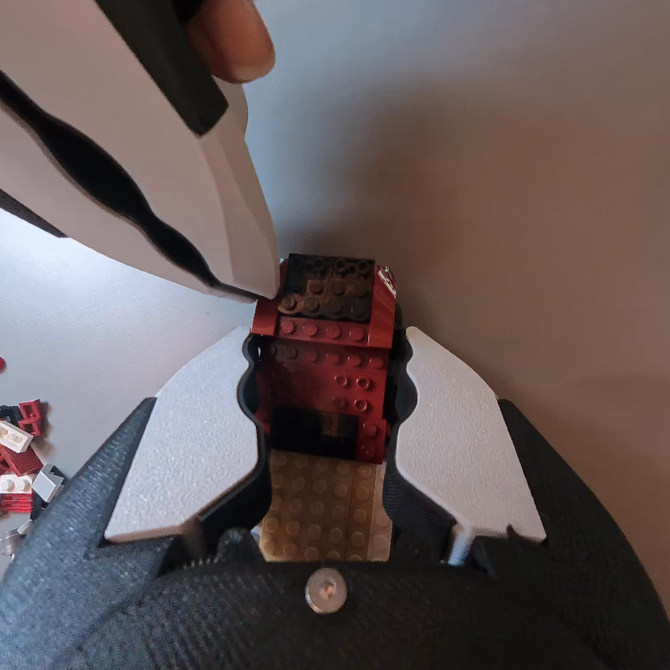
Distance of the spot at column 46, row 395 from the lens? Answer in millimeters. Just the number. 162
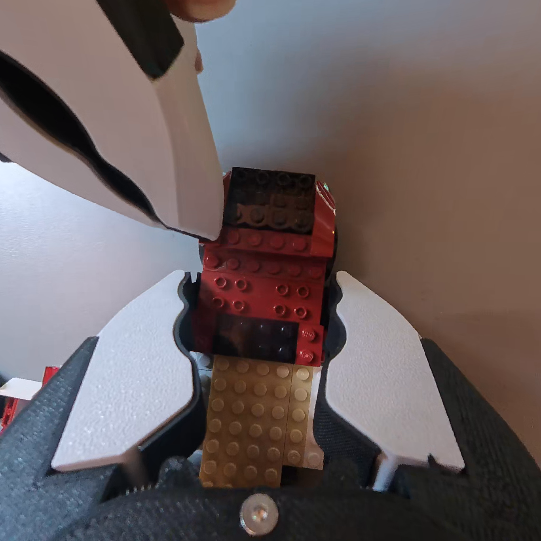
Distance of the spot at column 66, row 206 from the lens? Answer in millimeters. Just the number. 156
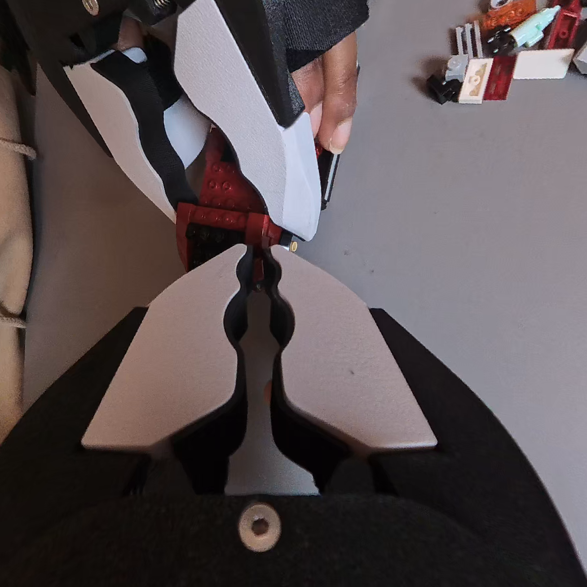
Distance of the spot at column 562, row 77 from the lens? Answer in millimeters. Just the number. 136
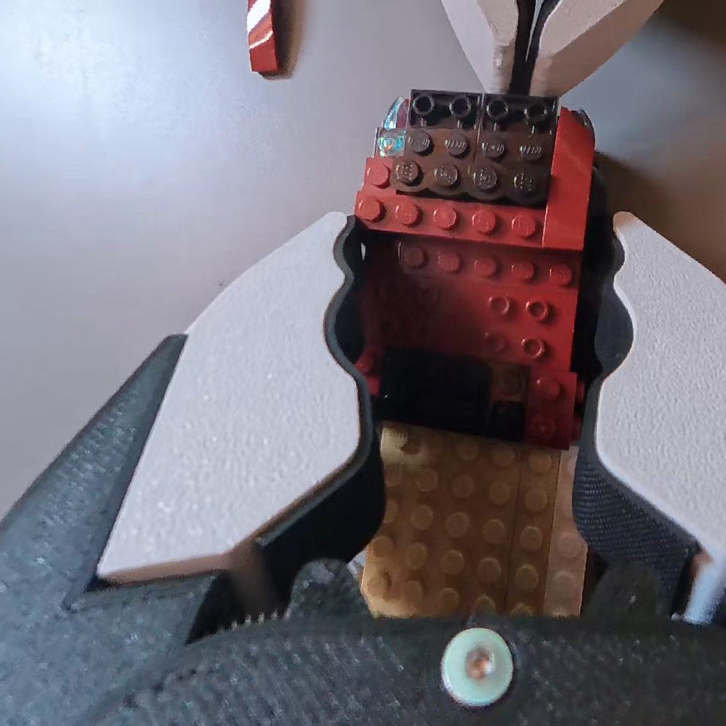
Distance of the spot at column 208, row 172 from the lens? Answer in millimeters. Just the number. 176
